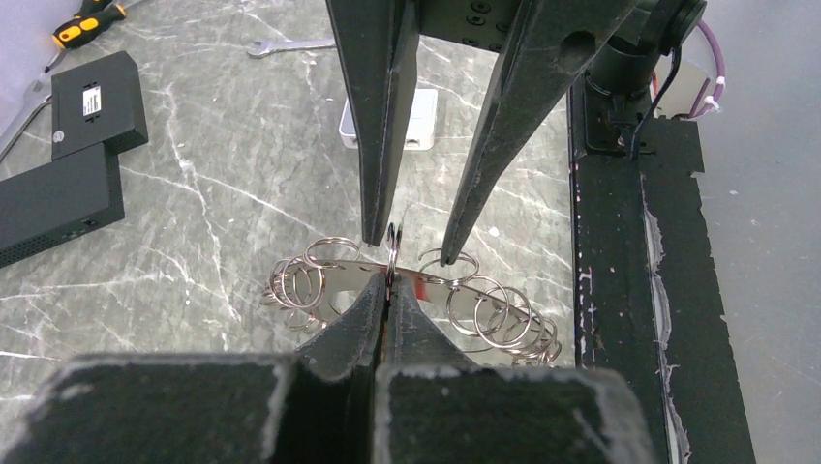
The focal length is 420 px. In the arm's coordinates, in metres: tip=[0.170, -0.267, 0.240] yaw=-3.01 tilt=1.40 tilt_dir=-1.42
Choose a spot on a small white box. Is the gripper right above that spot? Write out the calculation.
Small white box: at (423, 110)
Where the gripper would land: (434, 390)
Gap right in the image ≈ -0.005 m
Gap up in the image ≈ 0.286 m
Image right, in the arm's axes = (cos(yaw), sin(yaw)) = (cos(-3.01), sin(-3.01)) = (-0.991, -0.131)
Image up, in the arm's axes = (-sin(yaw), cos(yaw)) = (0.131, -0.991)
Move = gap right * image right + gap up * image up = -0.005 * (-0.991, -0.131) + 0.286 * (0.131, -0.991) = (0.042, -0.283) m
Target = tip + move = (0.170, -0.267) + (0.042, -0.283) = (0.212, -0.550) m
Distance to move = sqrt(0.042^2 + (-0.283)^2) = 0.286 m
Lined up (within 0.02 m)? 0.286 >= 0.02, so no
